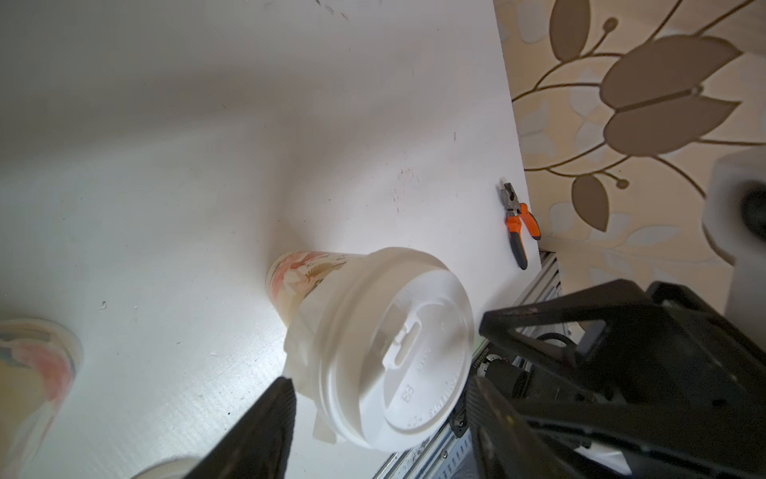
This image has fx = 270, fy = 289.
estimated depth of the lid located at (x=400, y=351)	12 cm.
